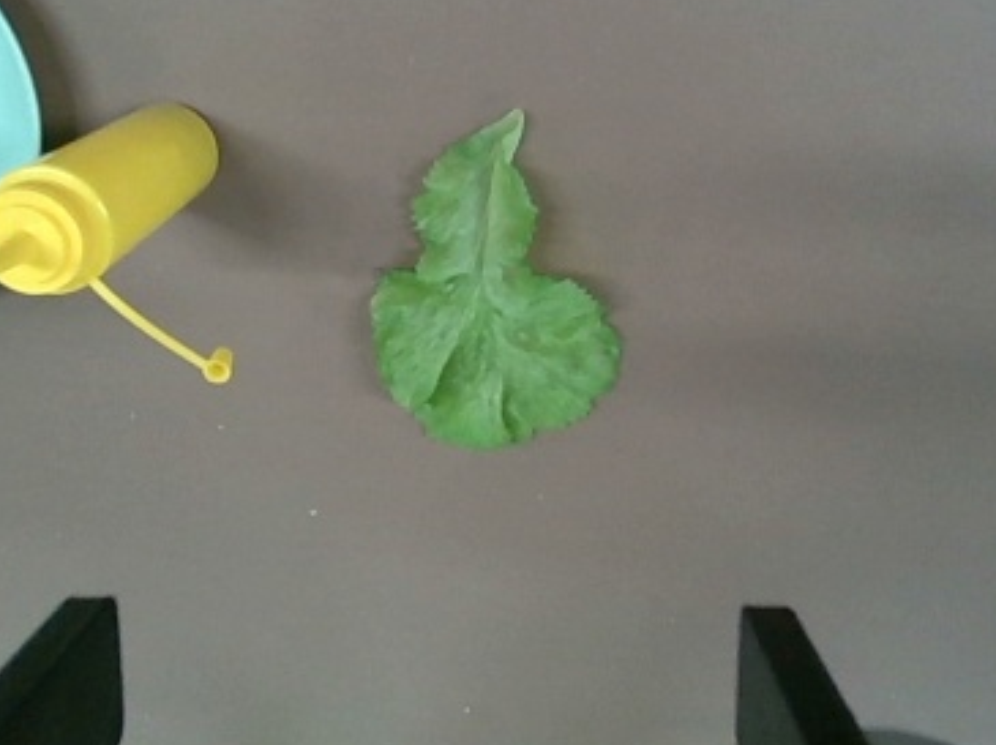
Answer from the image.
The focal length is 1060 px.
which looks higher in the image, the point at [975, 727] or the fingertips the fingertips
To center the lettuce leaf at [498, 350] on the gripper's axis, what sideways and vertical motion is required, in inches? 0.3 inches right, then 1.3 inches down
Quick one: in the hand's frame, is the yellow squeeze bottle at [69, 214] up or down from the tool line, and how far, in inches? 1.9 inches up
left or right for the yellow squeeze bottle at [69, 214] left
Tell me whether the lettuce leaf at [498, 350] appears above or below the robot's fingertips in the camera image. above
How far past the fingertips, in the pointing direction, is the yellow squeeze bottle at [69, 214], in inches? 8.0 inches
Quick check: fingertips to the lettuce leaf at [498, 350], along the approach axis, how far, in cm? 35.5 centimeters
